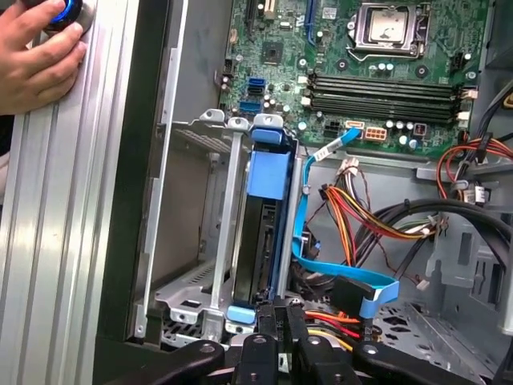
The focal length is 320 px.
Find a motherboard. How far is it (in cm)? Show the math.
Position in the image: (387, 70)
Opposite edges: (218, 79), (478, 79)
Size in the image = 478 - 218 = 260 px
Physical size ≈ 25.2 cm
Distance = focal length * physical size / size in the image = 320 * 25.2 / 260 = 31.0 cm
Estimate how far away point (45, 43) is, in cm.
34.1
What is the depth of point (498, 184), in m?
0.243
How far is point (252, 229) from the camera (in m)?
0.191
